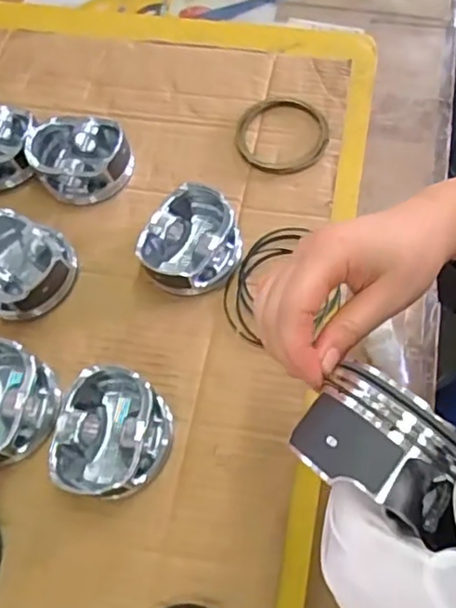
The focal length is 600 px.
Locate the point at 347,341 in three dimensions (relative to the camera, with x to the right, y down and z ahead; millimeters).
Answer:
(59, 18, 290)

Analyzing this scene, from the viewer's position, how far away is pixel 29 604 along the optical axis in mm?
453

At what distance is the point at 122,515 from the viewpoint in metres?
0.468

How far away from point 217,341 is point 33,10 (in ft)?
1.508

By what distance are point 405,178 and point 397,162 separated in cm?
1.9

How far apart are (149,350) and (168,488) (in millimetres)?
109

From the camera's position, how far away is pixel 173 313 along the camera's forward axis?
51.8 cm

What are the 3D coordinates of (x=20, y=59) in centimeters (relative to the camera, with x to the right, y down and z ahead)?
(-21.9, -26.1, 64.2)

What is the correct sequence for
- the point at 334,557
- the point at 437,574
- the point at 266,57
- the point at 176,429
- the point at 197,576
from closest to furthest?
the point at 437,574
the point at 334,557
the point at 197,576
the point at 176,429
the point at 266,57

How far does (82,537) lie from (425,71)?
52.7cm

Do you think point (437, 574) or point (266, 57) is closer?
point (437, 574)

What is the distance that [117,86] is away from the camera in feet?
2.024

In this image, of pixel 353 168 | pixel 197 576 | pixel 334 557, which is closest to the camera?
pixel 334 557

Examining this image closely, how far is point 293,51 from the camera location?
24.40 inches

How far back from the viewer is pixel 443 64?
59.4 centimetres

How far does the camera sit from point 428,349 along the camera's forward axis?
49.4 cm

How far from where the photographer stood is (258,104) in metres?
0.590

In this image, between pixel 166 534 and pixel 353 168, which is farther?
pixel 353 168

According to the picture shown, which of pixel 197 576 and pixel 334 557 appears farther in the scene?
pixel 197 576

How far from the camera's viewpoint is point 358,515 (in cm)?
25.1

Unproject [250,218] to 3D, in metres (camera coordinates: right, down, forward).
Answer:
(0.021, -0.079, 0.547)

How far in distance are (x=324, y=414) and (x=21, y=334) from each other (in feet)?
1.120

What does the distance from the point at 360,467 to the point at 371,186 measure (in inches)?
14.31
